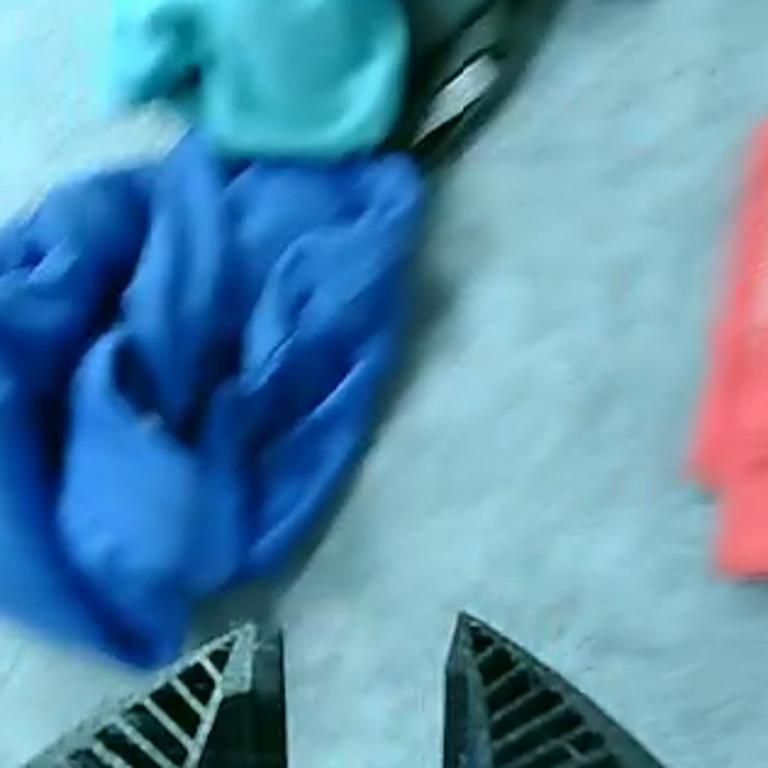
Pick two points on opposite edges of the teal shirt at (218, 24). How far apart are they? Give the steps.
Real span: about 8.9 cm
Edges: (113, 23), (408, 27)
Span in pixels = sqrt((408 - 113)^2 + (27 - 23)^2) = 295 px
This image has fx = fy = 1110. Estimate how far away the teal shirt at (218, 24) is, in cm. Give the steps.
Distance from the camera = focal length * real span / span in pixels = 1110 * 8.9 / 295 = 33.5 cm
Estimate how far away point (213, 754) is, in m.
0.11
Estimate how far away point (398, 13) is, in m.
0.34
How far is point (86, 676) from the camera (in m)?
0.35
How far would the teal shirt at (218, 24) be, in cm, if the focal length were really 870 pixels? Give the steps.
Distance from the camera = focal length * real span / span in pixels = 870 * 8.9 / 295 = 26.2 cm
